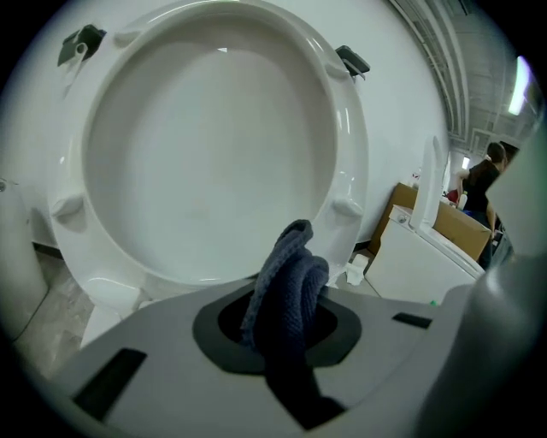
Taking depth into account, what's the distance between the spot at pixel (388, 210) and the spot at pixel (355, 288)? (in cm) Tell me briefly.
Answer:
Around 69.0 cm, point to point.
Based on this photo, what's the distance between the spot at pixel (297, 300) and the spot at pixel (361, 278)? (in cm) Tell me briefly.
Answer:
roughly 87.6 cm
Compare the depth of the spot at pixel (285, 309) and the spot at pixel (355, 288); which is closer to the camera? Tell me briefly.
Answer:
It's the spot at pixel (285, 309).
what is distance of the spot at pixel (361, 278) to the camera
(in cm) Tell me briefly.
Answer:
Looks like 66.8 cm.
